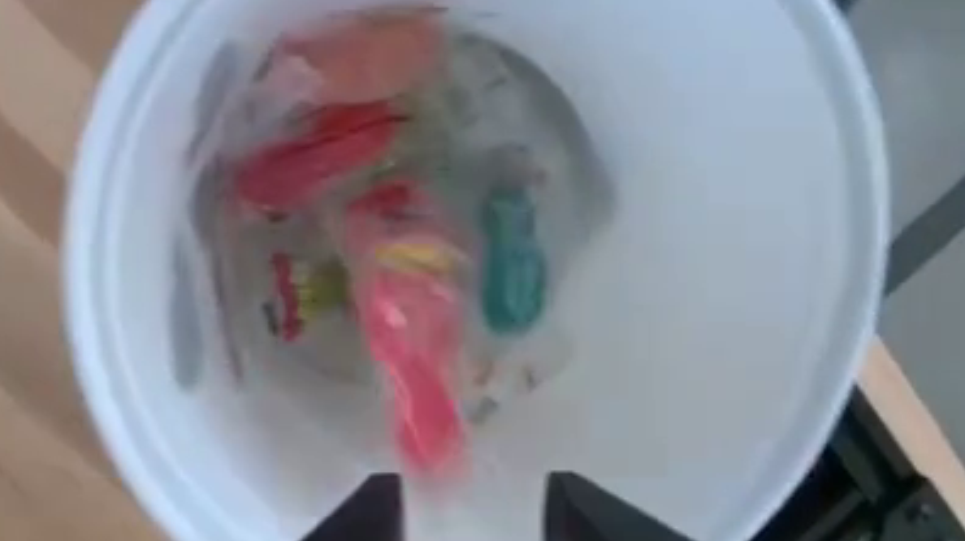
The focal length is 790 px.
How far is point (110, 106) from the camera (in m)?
0.122
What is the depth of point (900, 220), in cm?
123.8
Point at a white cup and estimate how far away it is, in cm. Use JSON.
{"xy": [761, 298], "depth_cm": 16.1}
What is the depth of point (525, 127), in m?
0.230
